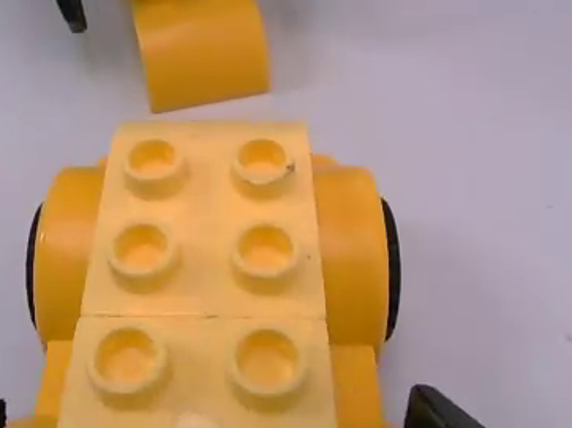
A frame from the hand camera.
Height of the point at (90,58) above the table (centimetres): 0
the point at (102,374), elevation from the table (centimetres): 4
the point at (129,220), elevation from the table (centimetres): 4
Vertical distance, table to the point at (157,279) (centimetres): 4
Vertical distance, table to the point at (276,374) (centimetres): 4
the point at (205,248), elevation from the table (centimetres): 4
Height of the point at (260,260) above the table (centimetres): 4
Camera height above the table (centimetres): 11
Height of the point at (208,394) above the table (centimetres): 4
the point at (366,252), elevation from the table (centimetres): 3
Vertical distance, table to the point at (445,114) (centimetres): 0
